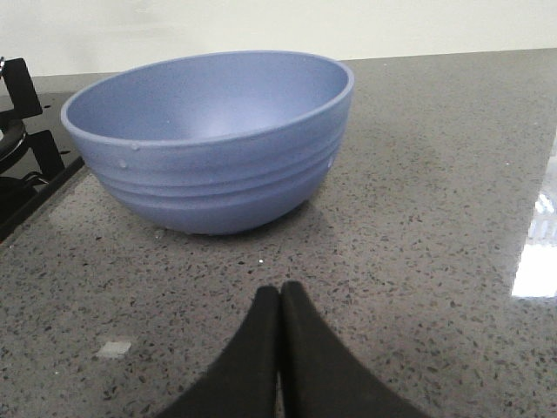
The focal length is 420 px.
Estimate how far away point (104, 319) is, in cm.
19.0
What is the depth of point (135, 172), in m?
0.18
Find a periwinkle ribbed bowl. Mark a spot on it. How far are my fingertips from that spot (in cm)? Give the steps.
Where the fingertips would meet: at (284, 315), depth ≈ 11.7 cm
Periwinkle ribbed bowl: at (213, 140), depth ≈ 16.4 cm
Forward = object depth − fingertip depth = 16.4 − 11.7 = 4.7 cm
Right of the fingertips ≈ -2.7 cm
Down from the fingertips ≈ -5.5 cm
Total distance = √(forward² + right² + down²) = √(4.7² + (-2.7)² + (-5.5)²) = 7.7 cm
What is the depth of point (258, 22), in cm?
52.1
